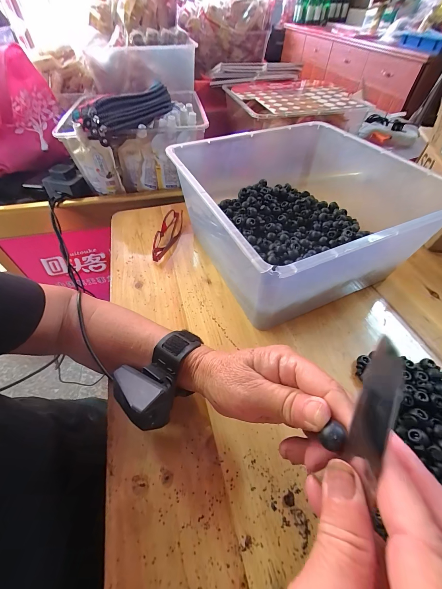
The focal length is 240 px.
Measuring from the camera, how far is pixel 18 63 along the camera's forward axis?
520 millimetres

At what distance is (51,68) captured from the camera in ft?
2.029

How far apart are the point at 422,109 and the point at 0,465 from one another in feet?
7.332

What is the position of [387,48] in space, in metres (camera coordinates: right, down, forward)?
(0.979, -1.449, 1.435)

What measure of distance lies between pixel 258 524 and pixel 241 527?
0.047 feet

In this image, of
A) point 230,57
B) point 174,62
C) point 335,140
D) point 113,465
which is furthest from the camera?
point 230,57

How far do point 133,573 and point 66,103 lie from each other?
3.040 feet

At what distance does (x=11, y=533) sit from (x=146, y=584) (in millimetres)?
172

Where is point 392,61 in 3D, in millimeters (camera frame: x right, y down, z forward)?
(1000, -1360, 1423)

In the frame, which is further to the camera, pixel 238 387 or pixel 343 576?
pixel 238 387

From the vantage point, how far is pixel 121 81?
25.52 inches

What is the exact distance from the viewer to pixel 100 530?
0.278 metres

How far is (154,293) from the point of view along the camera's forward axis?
1.237ft

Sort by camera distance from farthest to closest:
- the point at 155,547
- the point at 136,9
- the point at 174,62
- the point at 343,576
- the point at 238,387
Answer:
the point at 136,9
the point at 174,62
the point at 155,547
the point at 238,387
the point at 343,576

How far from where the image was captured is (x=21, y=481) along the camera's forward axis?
28.2cm

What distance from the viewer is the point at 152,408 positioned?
7.60 inches

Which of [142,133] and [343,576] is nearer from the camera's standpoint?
[343,576]

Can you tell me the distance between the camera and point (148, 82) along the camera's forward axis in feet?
2.148

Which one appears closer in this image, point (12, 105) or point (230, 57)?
point (12, 105)

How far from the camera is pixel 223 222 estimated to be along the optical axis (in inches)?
9.95

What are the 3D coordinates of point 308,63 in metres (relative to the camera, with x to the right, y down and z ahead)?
(0.710, -1.870, 1.977)

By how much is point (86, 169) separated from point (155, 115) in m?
0.184

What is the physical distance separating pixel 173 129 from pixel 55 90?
1.343 ft
